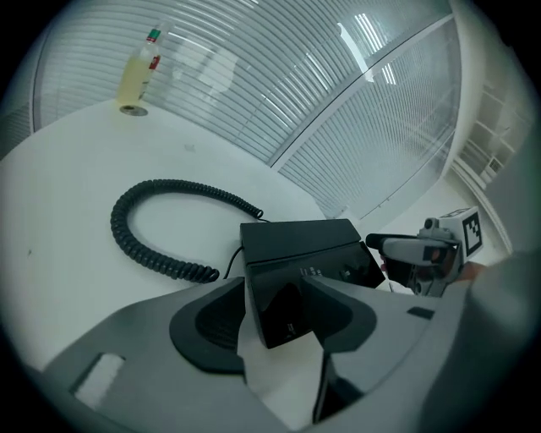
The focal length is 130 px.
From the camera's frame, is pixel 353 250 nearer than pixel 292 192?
Yes

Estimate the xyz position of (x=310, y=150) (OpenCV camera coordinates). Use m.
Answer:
(0.159, -0.267, 0.472)

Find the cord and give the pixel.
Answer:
(141, 248)

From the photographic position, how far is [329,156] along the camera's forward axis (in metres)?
0.514

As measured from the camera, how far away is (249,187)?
0.264 m

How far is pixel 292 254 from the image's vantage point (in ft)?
0.382

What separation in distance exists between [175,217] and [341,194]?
0.848 m

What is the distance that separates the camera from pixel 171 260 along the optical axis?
81mm

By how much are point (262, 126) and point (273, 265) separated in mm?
431

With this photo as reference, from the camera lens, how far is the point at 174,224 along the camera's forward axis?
0.361 feet

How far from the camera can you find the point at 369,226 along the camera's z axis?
1.151 meters

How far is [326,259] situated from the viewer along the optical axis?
0.124 m

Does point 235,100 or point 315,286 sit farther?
point 235,100

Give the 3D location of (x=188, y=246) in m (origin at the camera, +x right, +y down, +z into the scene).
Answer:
(-0.080, 0.029, 0.108)

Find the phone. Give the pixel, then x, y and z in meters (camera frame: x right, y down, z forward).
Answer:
(301, 245), at (0.030, 0.030, 0.124)

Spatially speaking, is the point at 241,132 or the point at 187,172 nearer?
the point at 187,172

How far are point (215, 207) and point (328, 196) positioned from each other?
2.341 feet

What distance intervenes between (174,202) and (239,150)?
296 millimetres

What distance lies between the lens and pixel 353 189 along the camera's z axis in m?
0.735
